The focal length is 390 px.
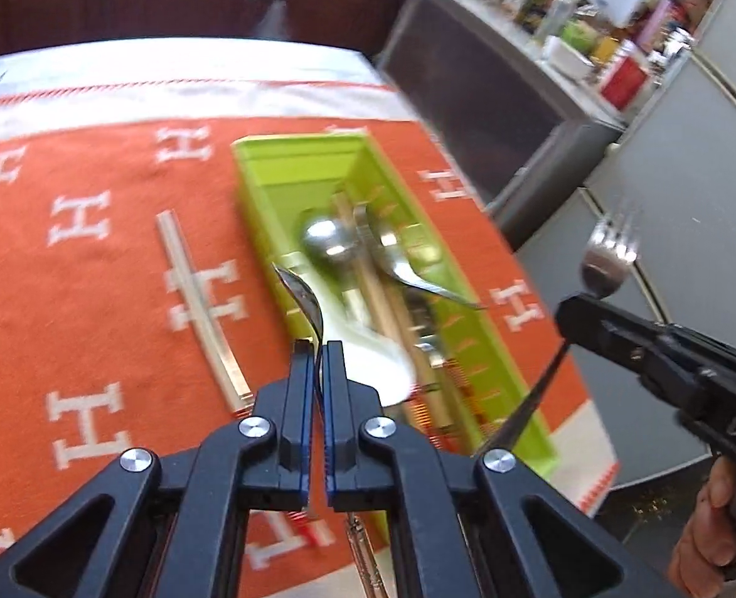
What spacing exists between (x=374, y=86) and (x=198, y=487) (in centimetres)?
51.2

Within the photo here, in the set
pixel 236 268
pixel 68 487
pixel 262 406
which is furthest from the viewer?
pixel 236 268

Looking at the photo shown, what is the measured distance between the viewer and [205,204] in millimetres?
267

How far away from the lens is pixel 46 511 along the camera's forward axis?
12.9 centimetres

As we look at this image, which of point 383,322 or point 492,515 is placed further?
point 383,322

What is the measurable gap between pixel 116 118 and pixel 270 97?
0.551ft

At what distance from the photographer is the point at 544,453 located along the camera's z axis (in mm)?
228

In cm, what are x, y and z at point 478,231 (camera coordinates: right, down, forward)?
(11.4, -6.6, 37.9)

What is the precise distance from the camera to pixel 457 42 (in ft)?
2.36

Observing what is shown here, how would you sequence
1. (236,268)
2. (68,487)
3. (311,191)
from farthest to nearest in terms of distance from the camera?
1. (311,191)
2. (236,268)
3. (68,487)

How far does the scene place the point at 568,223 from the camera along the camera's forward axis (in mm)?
643

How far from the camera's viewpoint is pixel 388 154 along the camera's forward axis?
1.273 ft

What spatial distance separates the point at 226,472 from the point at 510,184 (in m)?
0.77

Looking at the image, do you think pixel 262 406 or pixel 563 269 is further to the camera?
pixel 563 269

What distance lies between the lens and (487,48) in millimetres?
664

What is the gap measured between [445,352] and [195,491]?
23.5 centimetres

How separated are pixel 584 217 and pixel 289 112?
54.1cm

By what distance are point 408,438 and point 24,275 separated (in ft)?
0.84

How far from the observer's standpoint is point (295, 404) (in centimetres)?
9.2

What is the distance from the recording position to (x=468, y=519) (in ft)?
0.23

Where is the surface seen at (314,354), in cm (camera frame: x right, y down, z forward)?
(-1.6, 1.7, 11.6)

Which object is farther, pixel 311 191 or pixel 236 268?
pixel 311 191

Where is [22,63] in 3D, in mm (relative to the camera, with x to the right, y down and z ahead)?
(-405, -266, 250)
